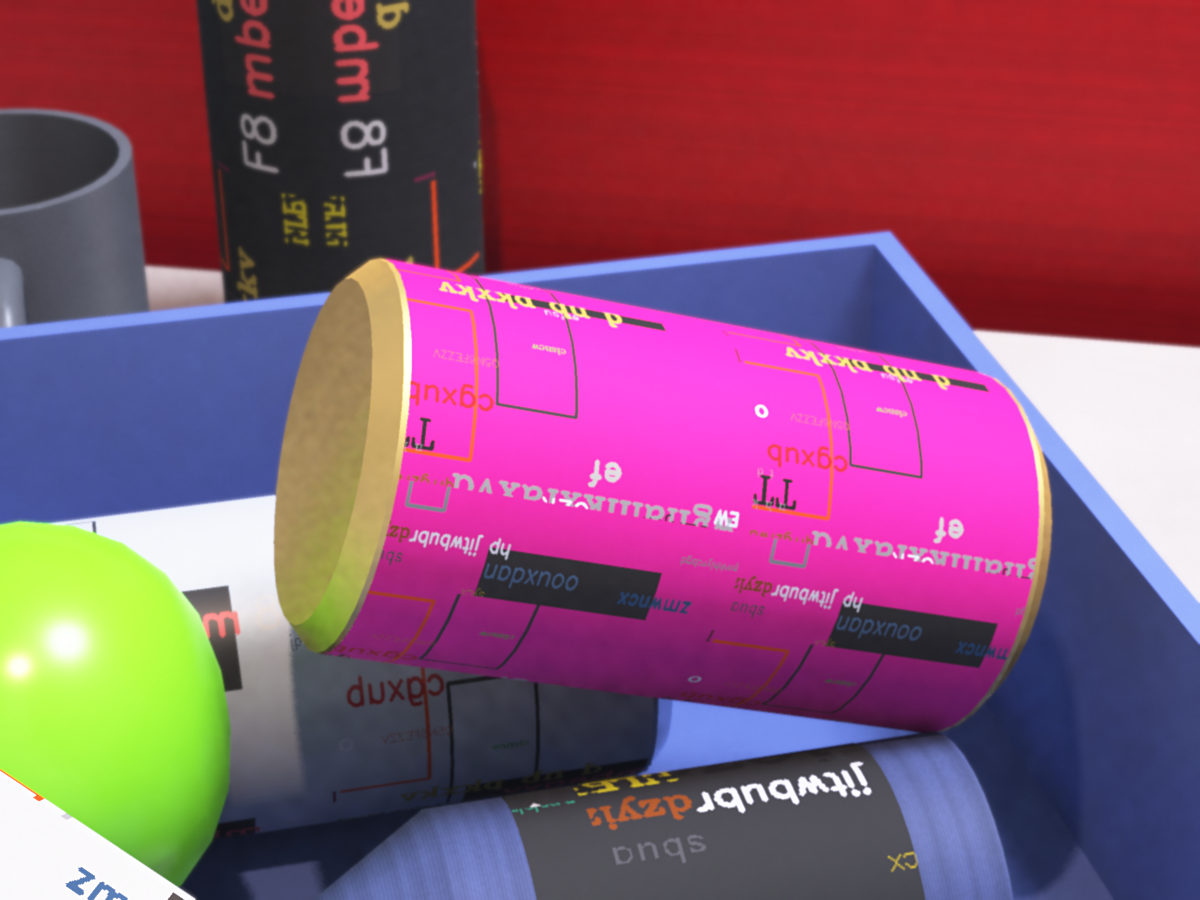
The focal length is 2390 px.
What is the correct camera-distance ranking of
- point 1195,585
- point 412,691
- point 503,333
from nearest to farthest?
point 503,333
point 412,691
point 1195,585

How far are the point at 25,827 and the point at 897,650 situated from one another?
0.17m

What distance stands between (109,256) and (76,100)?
0.17 m

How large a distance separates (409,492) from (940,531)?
9.2cm

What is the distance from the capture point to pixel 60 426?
0.53 m

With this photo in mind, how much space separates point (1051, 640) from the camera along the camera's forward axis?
48.0cm

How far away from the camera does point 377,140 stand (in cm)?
60.5

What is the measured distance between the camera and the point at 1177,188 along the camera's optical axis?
685 mm

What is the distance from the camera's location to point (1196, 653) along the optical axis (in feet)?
1.36

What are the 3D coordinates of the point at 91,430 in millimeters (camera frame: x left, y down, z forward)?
(113, -4, 533)

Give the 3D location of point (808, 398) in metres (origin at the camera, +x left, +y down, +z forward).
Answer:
(-0.035, -0.009, 0.397)

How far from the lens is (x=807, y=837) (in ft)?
1.29

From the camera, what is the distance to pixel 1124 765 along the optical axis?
451mm

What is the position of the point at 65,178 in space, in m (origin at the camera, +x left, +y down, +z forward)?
(0.138, -0.070, 0.618)

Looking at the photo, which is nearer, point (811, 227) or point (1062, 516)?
point (1062, 516)

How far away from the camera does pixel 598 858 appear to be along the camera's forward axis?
1.276 ft

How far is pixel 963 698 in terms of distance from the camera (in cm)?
41.2

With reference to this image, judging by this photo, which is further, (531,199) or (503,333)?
(531,199)

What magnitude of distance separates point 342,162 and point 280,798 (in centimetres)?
20.4

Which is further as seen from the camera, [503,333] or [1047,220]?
[1047,220]

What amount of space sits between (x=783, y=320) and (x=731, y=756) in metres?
0.11

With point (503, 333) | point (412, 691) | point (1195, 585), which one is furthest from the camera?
point (1195, 585)

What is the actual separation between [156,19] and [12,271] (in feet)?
0.62
